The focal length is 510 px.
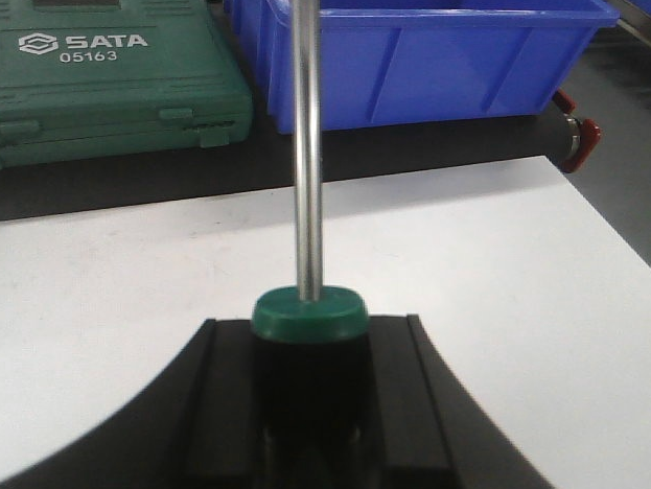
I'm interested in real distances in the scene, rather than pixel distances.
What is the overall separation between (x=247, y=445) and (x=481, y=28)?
671 mm

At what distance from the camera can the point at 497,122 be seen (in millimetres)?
798

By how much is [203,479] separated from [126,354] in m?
0.457

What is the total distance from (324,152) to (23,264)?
37.6 cm

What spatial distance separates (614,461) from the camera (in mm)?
507

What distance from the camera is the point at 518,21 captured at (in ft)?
2.111

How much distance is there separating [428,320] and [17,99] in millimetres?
491

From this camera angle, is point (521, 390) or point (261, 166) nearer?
point (521, 390)

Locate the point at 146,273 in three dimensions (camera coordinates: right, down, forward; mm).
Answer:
(-190, 30, 547)

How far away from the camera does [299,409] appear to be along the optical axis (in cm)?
10.0

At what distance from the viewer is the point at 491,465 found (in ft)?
0.223

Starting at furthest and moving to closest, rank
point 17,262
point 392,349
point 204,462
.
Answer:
point 17,262 → point 392,349 → point 204,462

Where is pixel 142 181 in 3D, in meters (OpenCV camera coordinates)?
(-0.216, -0.075, 0.603)

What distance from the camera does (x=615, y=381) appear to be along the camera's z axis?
0.568 meters

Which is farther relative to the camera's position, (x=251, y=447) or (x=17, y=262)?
(x=17, y=262)

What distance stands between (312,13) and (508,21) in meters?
0.621

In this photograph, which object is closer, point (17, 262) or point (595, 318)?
point (17, 262)

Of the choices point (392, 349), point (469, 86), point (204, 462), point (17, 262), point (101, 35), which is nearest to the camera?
point (204, 462)

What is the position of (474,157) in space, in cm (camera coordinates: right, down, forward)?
(22.4, -13.1, 77.5)

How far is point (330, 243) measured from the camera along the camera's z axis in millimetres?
619

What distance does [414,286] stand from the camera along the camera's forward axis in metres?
0.605

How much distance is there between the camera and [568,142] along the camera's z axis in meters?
0.843
